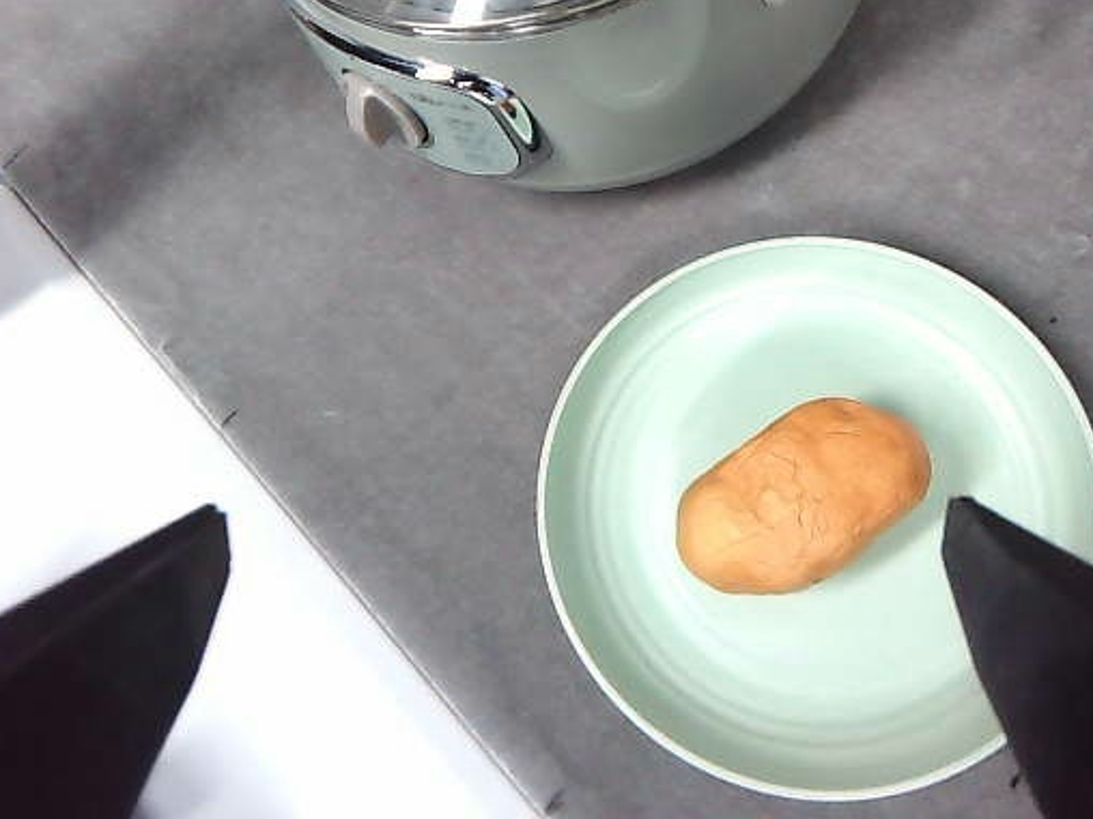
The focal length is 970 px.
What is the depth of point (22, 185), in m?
0.54
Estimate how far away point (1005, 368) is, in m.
0.36
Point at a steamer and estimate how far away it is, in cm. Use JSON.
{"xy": [633, 67], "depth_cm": 34.2}
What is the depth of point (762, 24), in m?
0.35
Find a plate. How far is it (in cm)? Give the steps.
Location: (676, 648)
Opposite edges: (675, 753), (951, 272)
Size in the image = √((951 − 675)² + (753 − 272)²) = 555 px
Real size ≈ 20.1 cm
Depth = focal length × real size ÷ size in the image = 970 × 20.1 ÷ 555 = 35.1 cm
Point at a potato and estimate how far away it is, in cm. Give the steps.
Location: (805, 493)
Opposite edges: (696, 578), (906, 420)
Size in the image = √((906 − 696)² + (578 − 420)²) = 263 px
Real size ≈ 9.1 cm
Depth = focal length × real size ÷ size in the image = 970 × 9.1 ÷ 263 = 33.6 cm
